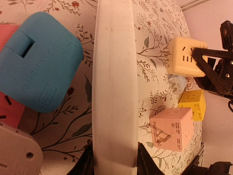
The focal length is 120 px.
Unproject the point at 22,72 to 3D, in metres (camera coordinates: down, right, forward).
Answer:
(-0.008, -0.057, 0.062)

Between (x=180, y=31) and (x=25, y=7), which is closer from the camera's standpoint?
(x=25, y=7)

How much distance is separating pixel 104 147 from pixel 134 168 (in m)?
0.027

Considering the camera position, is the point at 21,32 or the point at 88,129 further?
the point at 88,129

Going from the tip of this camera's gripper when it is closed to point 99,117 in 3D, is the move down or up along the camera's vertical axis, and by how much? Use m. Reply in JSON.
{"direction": "up", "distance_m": 0.033}

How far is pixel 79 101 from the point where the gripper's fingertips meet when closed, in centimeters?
6.6

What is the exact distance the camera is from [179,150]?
0.160 m

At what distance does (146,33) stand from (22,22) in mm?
219

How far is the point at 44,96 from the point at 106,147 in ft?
0.170

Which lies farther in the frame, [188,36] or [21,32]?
[188,36]

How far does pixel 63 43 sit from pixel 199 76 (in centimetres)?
18.2

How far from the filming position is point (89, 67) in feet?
0.482

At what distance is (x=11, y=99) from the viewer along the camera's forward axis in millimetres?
67

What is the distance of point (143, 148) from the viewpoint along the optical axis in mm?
81

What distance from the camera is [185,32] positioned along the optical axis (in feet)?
1.432

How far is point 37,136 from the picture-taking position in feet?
0.325

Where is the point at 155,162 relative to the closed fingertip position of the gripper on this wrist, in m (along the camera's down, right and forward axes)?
(0.098, 0.079, 0.110)

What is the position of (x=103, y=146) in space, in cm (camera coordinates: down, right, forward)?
(3.7, -0.7, 7.0)

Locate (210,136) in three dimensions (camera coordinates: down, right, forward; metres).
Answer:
(0.242, 0.454, 0.439)

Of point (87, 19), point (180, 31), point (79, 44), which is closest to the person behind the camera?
point (79, 44)

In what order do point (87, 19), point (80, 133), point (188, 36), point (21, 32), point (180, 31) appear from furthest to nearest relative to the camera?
point (188, 36), point (180, 31), point (87, 19), point (80, 133), point (21, 32)

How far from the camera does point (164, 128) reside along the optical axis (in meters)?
0.179

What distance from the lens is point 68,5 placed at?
13.6cm

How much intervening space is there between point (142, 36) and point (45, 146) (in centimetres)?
23.6

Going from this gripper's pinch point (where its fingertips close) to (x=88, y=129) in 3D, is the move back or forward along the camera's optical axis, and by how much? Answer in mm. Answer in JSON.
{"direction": "forward", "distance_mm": 41}

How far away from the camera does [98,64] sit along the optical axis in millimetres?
77

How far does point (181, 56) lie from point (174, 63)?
15mm
